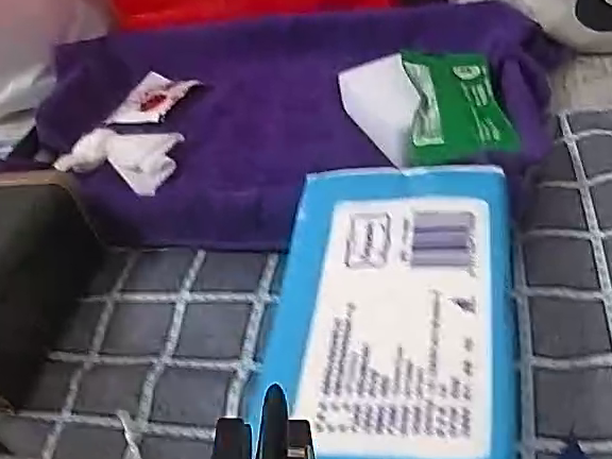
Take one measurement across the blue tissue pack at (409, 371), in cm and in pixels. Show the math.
Real span ≈ 8.8 cm
Endpoints: (259, 371), (515, 371)
Span in the image = 515 - 259 = 256 px
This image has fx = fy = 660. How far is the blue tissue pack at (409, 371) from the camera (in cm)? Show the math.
Depth = focal length * real span / span in the image = 660 * 8.8 / 256 = 22.7 cm
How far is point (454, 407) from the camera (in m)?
0.198
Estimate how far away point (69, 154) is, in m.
0.436
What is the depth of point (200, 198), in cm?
34.1
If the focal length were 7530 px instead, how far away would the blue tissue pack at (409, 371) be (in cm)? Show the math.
Depth = focal length * real span / span in the image = 7530 * 8.8 / 256 = 258.8 cm
